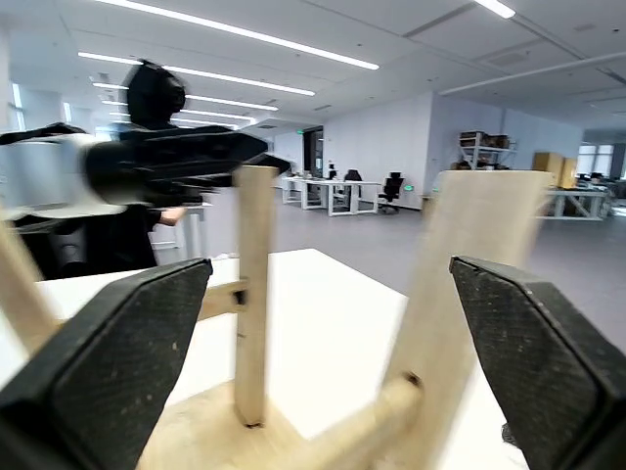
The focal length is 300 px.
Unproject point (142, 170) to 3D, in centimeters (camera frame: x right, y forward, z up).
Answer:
(-13.2, 21.7, 5.7)

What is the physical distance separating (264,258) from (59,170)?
161 millimetres

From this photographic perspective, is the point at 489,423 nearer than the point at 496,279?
No

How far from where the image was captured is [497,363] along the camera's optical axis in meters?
0.074

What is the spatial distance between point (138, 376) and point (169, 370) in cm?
1.2

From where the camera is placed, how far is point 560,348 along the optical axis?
5.5 centimetres

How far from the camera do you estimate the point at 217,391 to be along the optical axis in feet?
1.028

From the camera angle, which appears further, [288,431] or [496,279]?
[288,431]

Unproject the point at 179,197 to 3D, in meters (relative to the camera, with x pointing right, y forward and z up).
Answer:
(-0.117, 0.240, 0.042)

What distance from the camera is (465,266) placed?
0.090 metres

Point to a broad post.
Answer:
(471, 251)

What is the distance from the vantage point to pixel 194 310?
90 mm

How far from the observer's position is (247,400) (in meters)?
0.268

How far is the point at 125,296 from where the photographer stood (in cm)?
6.4

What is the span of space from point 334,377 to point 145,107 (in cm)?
32.9

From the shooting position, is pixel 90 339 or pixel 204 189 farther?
pixel 204 189

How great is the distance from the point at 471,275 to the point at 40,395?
10.0cm

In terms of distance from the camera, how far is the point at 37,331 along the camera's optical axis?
0.169m
